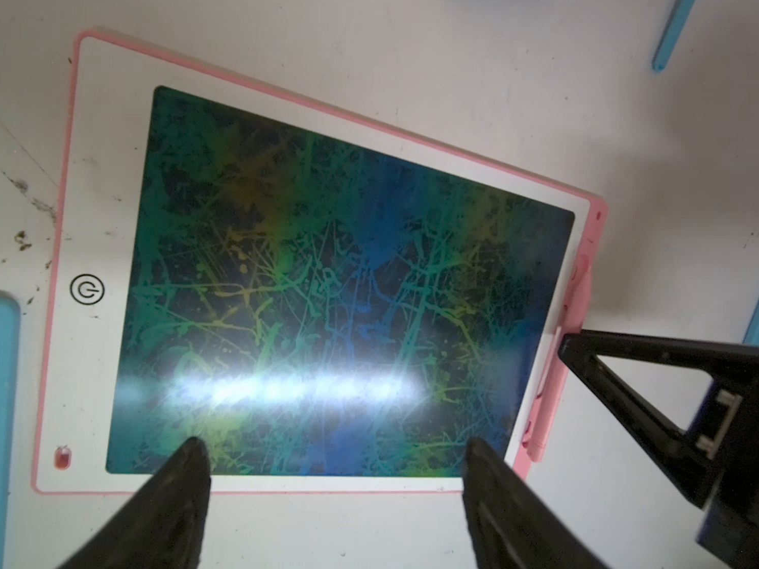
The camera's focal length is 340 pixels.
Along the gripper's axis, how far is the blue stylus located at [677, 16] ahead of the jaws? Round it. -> Roughly 18 centimetres.
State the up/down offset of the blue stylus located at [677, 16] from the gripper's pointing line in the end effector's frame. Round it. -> Up: 12 centimetres.
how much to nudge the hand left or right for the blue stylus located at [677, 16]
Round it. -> Right: 21 centimetres.
